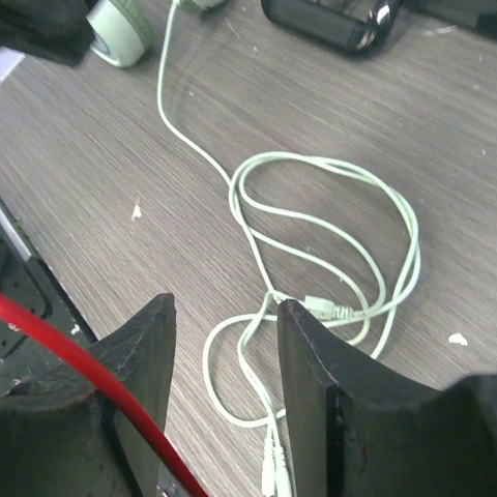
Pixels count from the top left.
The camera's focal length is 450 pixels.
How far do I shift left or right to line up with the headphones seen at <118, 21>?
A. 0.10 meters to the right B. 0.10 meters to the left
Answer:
B
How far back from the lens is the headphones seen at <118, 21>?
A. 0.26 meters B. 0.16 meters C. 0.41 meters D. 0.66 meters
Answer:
C
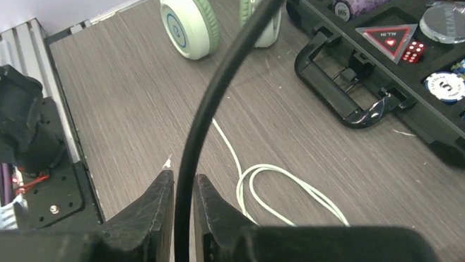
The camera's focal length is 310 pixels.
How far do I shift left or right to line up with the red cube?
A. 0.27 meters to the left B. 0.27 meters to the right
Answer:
B
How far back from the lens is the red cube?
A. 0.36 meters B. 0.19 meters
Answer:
A
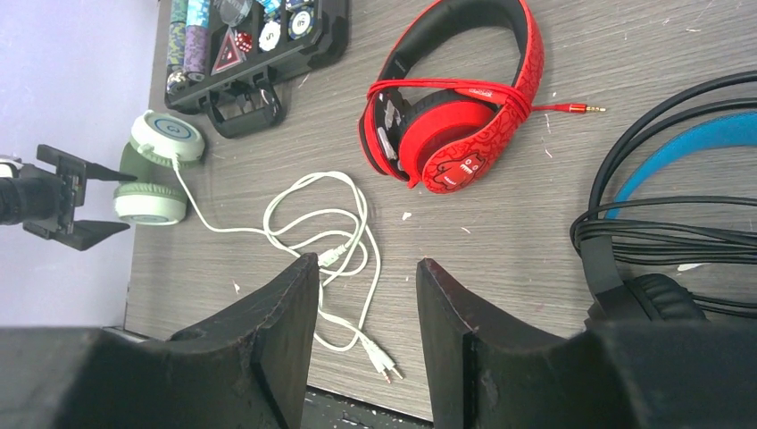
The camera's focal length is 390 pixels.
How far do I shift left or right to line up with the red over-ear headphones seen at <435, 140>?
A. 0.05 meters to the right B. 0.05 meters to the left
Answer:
A
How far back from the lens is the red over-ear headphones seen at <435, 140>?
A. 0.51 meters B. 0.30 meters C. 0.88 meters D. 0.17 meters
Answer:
B
